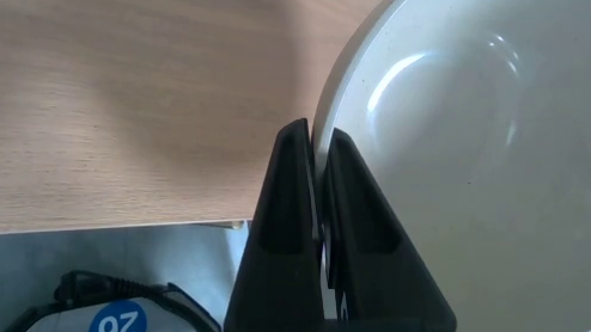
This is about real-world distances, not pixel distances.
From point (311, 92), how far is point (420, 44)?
91mm

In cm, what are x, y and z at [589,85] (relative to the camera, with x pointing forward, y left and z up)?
(14.7, -11.1, 3.1)

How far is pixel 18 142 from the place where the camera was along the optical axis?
129mm

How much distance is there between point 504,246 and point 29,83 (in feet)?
0.621

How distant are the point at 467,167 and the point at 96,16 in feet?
0.529

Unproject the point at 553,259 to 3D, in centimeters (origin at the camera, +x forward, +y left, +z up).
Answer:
(15.4, -10.1, -3.7)

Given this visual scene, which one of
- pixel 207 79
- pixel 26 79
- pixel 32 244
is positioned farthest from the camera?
pixel 32 244

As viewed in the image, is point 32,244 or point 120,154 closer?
point 120,154

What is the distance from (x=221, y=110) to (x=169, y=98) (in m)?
0.027

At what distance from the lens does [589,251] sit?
151 mm

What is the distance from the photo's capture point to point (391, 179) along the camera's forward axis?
157 mm

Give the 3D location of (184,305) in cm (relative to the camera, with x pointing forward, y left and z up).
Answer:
(76.2, 21.8, -27.4)

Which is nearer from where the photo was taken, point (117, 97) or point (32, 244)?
point (117, 97)

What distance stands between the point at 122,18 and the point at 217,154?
71mm

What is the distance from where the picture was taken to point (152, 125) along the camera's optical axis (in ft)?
0.528

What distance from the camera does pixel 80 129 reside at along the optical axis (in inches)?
5.59

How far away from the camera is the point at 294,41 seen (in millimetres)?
214

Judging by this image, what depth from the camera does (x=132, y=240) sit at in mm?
900

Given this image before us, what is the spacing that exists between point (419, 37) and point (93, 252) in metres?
0.884

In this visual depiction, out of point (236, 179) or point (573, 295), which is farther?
point (236, 179)

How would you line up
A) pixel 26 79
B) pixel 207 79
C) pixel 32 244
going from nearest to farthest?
pixel 26 79
pixel 207 79
pixel 32 244

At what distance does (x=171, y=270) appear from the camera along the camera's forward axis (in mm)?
971

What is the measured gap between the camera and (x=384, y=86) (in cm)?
14.5
